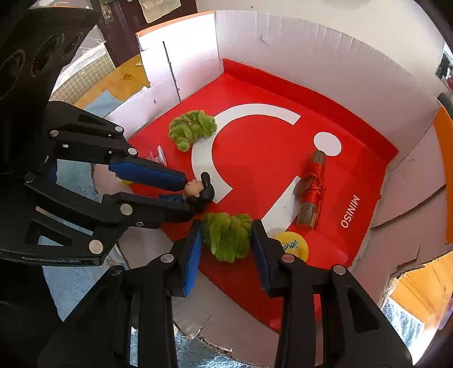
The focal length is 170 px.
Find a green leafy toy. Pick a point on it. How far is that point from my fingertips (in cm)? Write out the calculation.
Where the fingertips would meet: at (227, 234), depth ≈ 12.9 cm
Green leafy toy: at (194, 124), depth ≈ 15.3 cm
Forward = object depth - fingertip depth = 15.3 - 12.9 = 2.4 cm
Right of the fingertips ≈ -3.0 cm
Down from the fingertips ≈ -9.4 cm
Total distance = √(forward² + right² + down²) = √(2.4² + (-3.0)² + (-9.4)²) = 10.2 cm
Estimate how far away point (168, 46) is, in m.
0.139
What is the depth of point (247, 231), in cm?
11.0
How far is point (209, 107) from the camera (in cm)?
19.2
